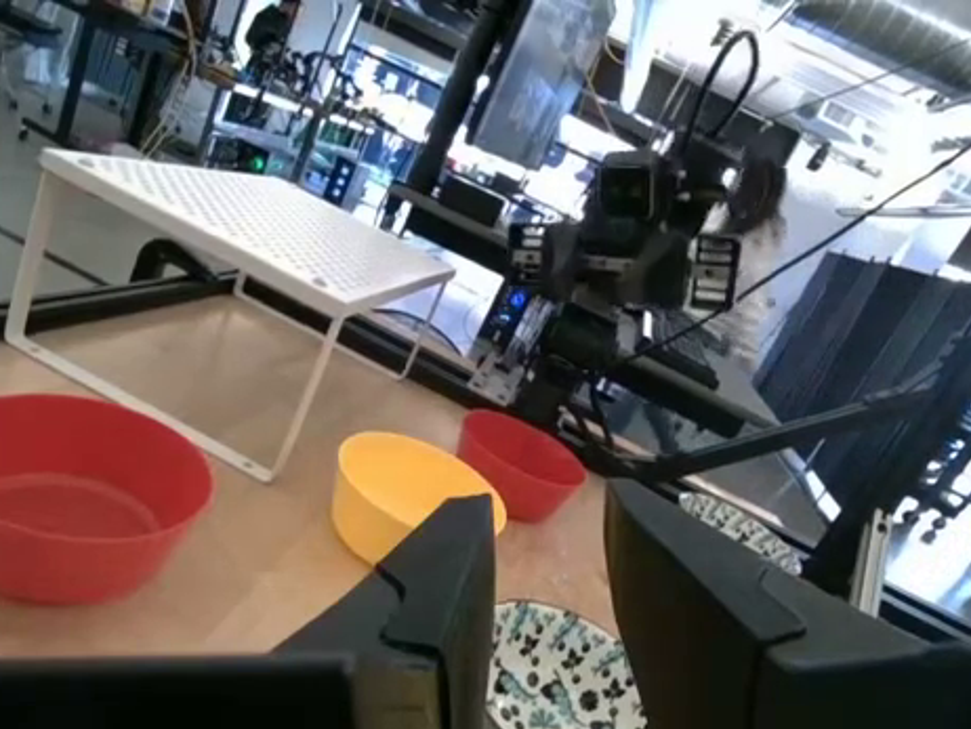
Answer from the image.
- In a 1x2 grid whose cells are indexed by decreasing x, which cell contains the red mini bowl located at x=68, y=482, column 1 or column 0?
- Column 1.
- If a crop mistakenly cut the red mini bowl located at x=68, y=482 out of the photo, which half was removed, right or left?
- Left.
